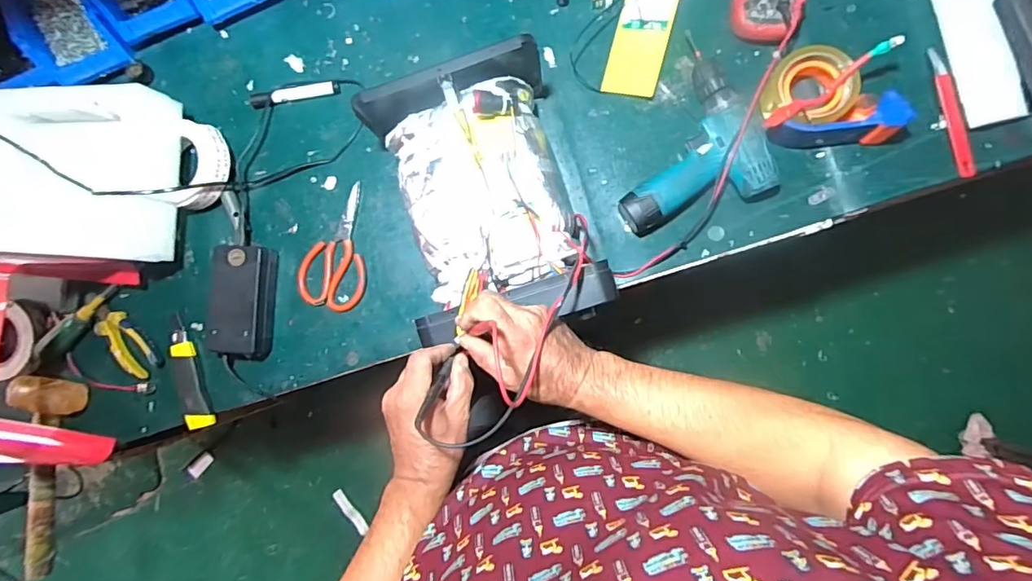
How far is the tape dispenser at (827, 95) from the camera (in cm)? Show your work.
Edges: (763, 105), (911, 106)
Real span across the line of sight ≈ 18.6 cm
Span in the image = √((911 - 763)² + (106 - 105)²) = 148 px
Focal length ≈ 520 px
Depth = focal length · real span / span in the image = 520 · 18.6 / 148 = 65.4 cm
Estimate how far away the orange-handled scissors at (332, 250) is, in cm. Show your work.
Edges: (351, 187), (359, 304)
Real span across the line of sight ≈ 16.7 cm
Span in the image = √((359 - 351)² + (304 - 187)²) = 117 px
Depth = focal length · real span / span in the image = 520 · 16.7 / 117 = 74.2 cm
